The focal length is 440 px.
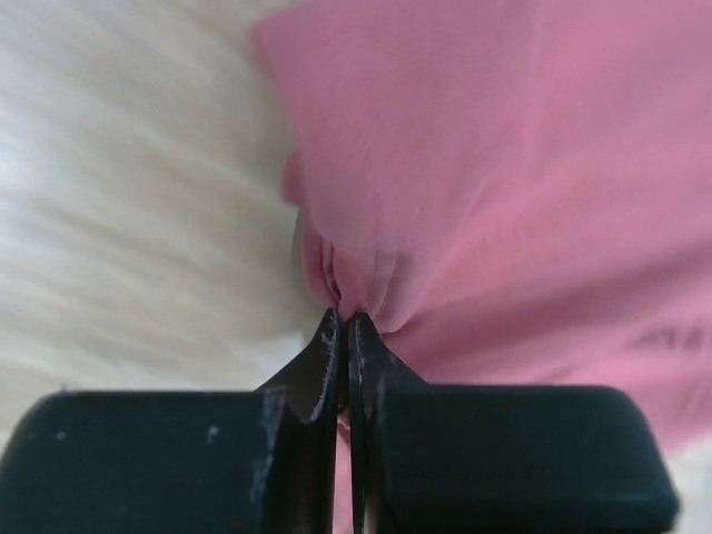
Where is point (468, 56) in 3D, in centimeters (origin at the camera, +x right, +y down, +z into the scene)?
(3.2, -6.2, 12.5)

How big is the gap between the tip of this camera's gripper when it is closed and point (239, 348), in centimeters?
3.7

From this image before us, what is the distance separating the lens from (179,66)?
11.5cm

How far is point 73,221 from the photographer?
4.64 inches

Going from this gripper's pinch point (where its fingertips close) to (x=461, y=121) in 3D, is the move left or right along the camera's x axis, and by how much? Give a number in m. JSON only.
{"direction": "right", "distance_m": 0.035}

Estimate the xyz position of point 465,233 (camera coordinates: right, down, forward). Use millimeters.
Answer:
(36, -12, 144)

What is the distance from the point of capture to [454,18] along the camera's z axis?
0.12 m

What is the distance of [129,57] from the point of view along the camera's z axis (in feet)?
0.36

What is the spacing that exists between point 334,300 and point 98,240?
7.0 centimetres

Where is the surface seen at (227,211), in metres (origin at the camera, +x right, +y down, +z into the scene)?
(-0.039, -0.017, 0.130)

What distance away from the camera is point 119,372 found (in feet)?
0.44

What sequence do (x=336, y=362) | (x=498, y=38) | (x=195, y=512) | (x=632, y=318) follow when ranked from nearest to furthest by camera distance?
(x=195, y=512)
(x=336, y=362)
(x=498, y=38)
(x=632, y=318)

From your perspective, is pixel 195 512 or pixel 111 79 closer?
pixel 195 512

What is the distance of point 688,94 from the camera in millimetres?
144

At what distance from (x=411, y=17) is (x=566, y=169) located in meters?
0.07

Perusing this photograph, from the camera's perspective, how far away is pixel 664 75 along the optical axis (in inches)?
5.51

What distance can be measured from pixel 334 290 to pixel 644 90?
0.394 feet

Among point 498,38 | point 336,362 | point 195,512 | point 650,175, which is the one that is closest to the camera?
point 195,512

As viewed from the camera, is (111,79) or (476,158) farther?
(476,158)

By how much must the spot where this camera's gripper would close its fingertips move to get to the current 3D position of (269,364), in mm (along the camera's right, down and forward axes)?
(-27, 15, 1)

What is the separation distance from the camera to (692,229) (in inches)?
6.41

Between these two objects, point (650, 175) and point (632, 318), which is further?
point (632, 318)

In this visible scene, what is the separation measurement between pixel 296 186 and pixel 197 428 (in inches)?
4.15

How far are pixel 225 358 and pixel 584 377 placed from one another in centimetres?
15.1

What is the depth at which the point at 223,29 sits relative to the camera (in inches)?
4.54

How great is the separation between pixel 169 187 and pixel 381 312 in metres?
0.07

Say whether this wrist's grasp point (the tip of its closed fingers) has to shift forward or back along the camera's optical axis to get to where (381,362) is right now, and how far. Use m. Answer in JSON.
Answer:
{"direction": "back", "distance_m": 0.050}
